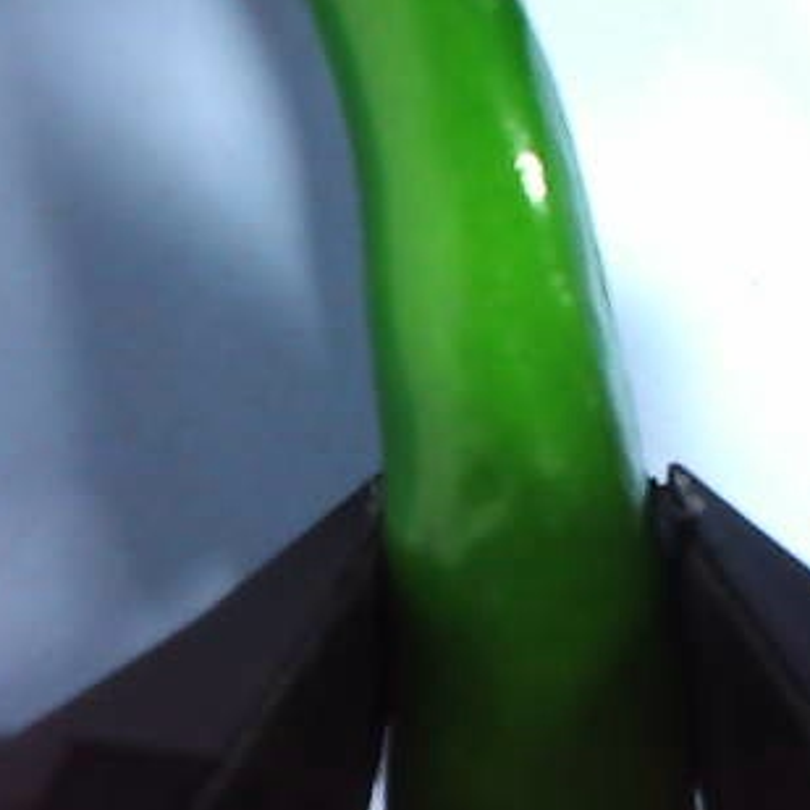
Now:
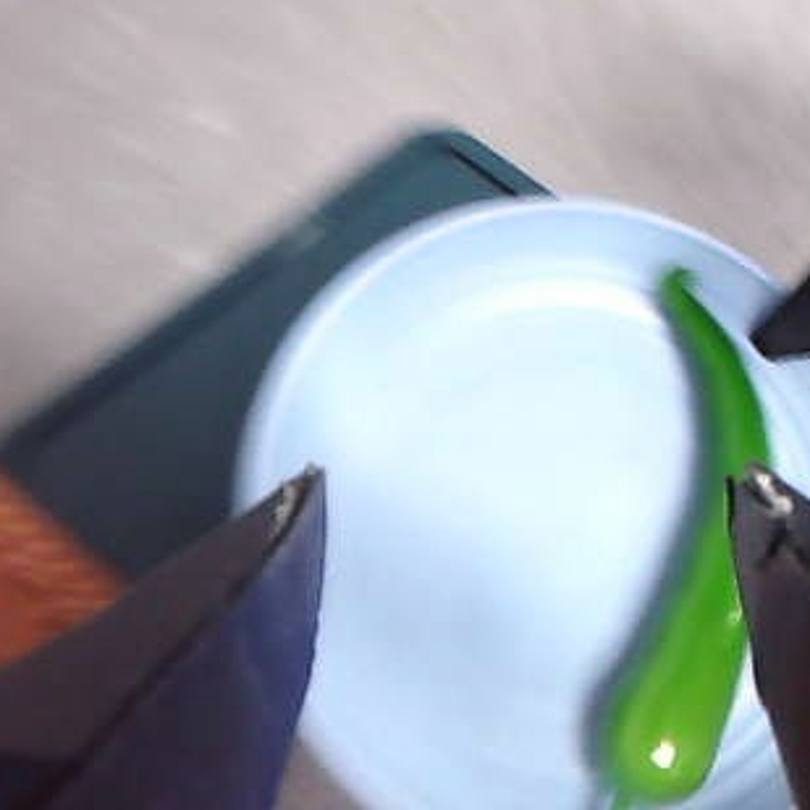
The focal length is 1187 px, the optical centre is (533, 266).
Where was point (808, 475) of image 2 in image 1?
out of view
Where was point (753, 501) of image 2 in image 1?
on the gripper
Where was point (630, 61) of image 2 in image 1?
out of view
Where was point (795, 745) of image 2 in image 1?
on the gripper
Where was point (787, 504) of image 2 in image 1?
on the gripper
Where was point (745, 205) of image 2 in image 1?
out of view
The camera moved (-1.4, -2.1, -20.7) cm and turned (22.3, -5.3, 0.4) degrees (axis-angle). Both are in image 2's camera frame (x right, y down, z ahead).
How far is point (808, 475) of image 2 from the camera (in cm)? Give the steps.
Match in image 1: out of view, so can't triangulate
Estimated depth ≈ 38.1 cm
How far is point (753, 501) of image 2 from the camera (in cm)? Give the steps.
Match in image 1: it moves with the camera, so can't triangulate
Estimated depth ≈ 12.3 cm
